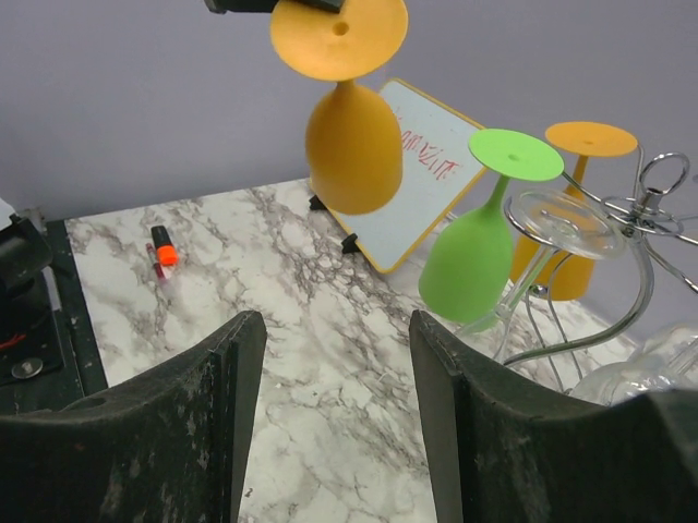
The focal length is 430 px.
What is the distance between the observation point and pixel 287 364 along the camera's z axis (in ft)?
1.833

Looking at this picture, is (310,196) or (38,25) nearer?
(38,25)

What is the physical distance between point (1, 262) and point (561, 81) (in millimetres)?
800

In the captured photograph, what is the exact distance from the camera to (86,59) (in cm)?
66.2

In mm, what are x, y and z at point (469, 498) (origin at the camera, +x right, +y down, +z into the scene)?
(20, 41, 74)

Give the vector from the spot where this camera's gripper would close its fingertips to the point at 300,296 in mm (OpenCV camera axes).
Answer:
(-74, 30, 515)

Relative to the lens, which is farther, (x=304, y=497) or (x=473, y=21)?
(x=473, y=21)

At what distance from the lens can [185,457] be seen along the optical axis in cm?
7.9

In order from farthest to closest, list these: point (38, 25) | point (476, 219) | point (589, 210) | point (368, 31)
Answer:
point (38, 25) → point (476, 219) → point (589, 210) → point (368, 31)

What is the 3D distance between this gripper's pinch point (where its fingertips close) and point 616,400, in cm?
23.3

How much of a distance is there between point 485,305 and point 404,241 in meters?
0.299

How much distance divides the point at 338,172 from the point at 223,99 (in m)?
0.627

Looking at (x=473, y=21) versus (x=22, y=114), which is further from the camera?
(x=473, y=21)

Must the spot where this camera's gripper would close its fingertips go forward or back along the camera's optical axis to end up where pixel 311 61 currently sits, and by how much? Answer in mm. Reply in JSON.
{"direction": "forward", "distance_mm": 72}

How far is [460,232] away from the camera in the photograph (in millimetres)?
382

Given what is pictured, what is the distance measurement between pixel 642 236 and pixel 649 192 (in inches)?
1.33

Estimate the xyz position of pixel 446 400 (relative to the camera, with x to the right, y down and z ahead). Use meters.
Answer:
(0.019, 0.028, 0.088)

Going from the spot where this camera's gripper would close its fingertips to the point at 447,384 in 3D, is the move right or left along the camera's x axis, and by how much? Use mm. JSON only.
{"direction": "right", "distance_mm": 25}

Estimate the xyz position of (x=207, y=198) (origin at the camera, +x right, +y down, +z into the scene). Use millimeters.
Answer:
(-289, -132, 853)

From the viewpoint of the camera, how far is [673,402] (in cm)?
3.2

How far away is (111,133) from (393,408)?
661mm

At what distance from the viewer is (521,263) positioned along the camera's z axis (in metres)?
0.457

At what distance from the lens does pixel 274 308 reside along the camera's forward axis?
2.087ft

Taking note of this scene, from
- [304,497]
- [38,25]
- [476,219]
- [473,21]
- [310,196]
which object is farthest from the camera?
[310,196]

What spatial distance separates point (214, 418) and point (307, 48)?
19.7 centimetres

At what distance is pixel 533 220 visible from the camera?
0.260 metres

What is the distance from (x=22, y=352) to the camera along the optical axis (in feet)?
1.679
